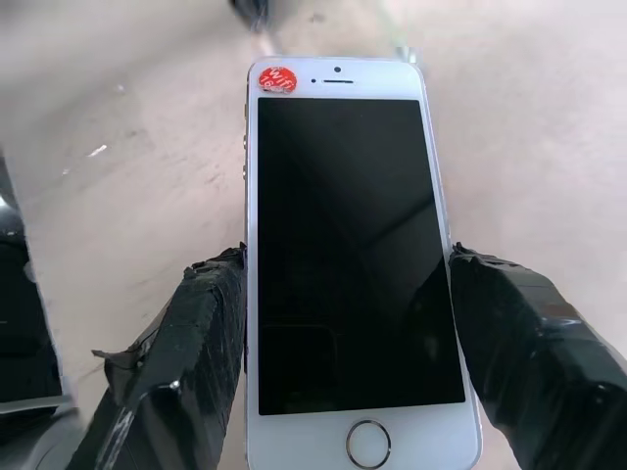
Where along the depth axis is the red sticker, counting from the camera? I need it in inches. 4.5 inches from the camera.
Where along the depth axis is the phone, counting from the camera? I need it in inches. 3.8 inches from the camera.
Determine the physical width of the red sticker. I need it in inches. I'd say 0.4 inches.
